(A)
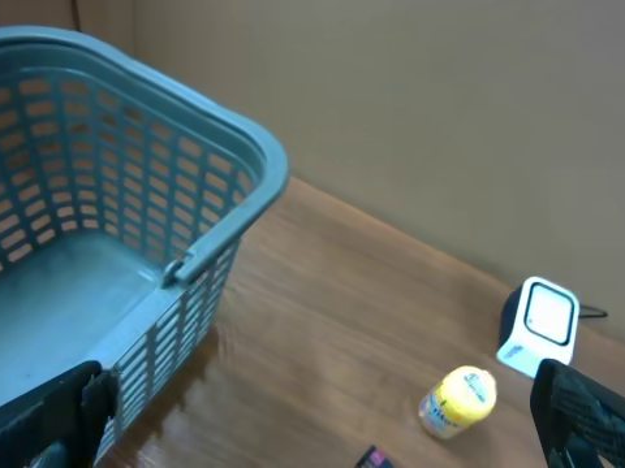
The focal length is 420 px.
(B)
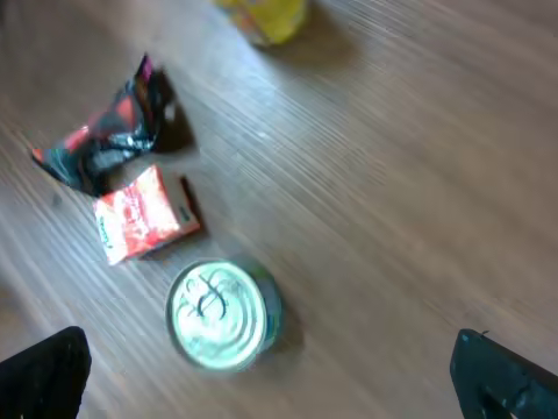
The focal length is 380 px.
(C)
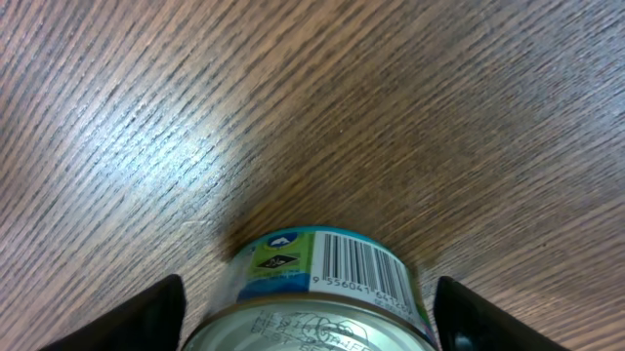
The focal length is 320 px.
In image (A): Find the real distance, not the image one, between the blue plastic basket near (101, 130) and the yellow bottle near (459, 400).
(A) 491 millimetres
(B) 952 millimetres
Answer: (A) 491 millimetres
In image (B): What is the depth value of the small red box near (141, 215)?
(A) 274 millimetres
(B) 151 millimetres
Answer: (A) 274 millimetres
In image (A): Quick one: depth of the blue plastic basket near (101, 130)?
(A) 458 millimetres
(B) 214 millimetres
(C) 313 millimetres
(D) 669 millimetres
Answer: (A) 458 millimetres
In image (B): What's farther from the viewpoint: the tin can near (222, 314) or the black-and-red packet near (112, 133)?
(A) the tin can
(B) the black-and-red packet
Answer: (B) the black-and-red packet
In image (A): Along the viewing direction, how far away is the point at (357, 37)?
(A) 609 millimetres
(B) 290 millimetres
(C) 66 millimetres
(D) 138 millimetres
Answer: (A) 609 millimetres
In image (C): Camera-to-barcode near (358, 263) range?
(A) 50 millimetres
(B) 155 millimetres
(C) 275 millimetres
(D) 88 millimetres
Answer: (D) 88 millimetres
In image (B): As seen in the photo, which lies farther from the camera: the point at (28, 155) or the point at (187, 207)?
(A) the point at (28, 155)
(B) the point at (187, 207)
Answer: (A) the point at (28, 155)
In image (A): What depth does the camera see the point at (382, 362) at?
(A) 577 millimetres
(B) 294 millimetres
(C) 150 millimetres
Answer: (A) 577 millimetres
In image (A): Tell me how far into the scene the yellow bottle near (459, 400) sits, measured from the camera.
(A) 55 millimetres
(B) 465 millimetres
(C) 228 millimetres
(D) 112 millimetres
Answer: (B) 465 millimetres
